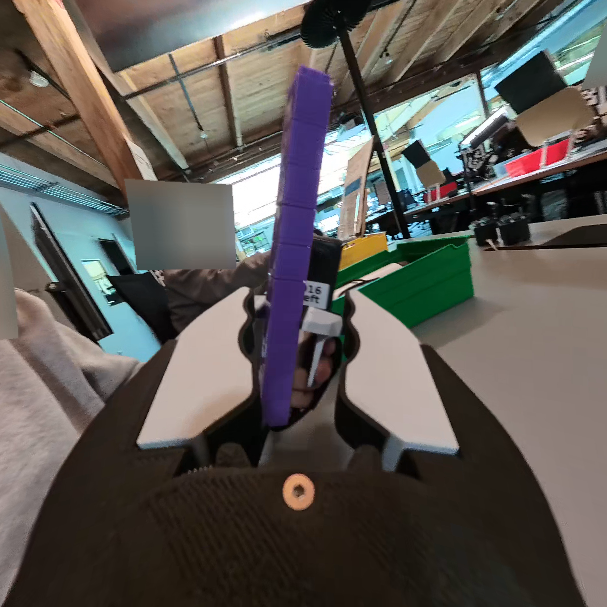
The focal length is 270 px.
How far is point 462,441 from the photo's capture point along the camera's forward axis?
6.4cm

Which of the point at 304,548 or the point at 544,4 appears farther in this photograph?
the point at 544,4

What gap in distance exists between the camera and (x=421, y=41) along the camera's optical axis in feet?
15.669

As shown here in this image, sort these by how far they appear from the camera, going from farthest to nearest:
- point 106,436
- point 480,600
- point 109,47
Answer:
point 109,47, point 106,436, point 480,600

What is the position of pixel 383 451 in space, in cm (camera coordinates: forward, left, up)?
(6.6, -2.0, -3.6)

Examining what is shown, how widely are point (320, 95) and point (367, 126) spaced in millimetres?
1735

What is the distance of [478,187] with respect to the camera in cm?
232.7

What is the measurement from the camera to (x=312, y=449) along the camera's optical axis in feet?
0.920

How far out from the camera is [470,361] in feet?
1.013

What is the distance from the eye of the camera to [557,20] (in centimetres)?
489.3

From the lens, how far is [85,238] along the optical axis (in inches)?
170.54

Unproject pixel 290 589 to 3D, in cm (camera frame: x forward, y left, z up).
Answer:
(3.9, 0.2, -4.2)

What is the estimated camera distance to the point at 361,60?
4683mm

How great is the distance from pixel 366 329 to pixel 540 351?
0.943 ft

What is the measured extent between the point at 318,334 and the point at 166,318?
1148mm

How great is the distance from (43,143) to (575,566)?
4.954 meters

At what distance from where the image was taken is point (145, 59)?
1.760m

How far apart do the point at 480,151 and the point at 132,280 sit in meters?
3.412

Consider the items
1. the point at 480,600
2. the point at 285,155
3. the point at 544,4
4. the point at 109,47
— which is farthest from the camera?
the point at 544,4

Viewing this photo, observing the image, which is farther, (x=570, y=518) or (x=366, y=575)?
(x=570, y=518)

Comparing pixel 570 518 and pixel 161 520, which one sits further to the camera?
pixel 570 518

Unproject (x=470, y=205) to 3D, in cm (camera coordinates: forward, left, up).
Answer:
(222.9, -136.8, 80.4)

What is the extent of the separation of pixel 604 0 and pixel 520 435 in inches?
324.91
